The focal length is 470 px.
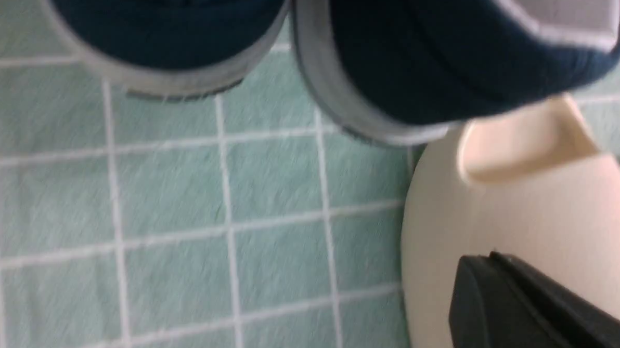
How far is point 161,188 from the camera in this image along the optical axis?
212 millimetres

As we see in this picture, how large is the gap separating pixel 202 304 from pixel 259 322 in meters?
0.028

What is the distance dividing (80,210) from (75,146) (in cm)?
2.8

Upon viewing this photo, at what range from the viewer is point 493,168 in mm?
225

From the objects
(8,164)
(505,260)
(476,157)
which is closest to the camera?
(505,260)

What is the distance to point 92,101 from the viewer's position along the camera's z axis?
207mm

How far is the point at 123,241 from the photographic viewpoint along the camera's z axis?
0.678 ft

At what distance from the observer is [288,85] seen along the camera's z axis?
0.231 metres

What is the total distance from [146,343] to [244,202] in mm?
75

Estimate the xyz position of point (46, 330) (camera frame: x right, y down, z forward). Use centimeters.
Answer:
(-11.0, 6.5, 19.6)

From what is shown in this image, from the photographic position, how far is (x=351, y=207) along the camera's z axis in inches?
9.31

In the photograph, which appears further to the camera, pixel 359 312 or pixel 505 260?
pixel 359 312

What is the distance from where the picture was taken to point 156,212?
21.1cm

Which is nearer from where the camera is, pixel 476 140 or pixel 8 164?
pixel 8 164

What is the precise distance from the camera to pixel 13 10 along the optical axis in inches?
7.88

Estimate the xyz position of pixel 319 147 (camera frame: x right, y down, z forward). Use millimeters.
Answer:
(5, -13, 234)

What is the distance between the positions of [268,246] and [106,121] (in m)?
0.093

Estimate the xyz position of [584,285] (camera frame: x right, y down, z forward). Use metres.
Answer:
(0.109, 0.044, 0.188)

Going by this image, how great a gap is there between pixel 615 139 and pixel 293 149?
0.196m

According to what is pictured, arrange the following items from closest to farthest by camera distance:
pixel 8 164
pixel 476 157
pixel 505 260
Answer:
pixel 505 260 → pixel 8 164 → pixel 476 157

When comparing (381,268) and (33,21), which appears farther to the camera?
(381,268)

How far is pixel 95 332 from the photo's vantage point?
0.201 meters

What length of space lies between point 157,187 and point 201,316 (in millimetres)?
62
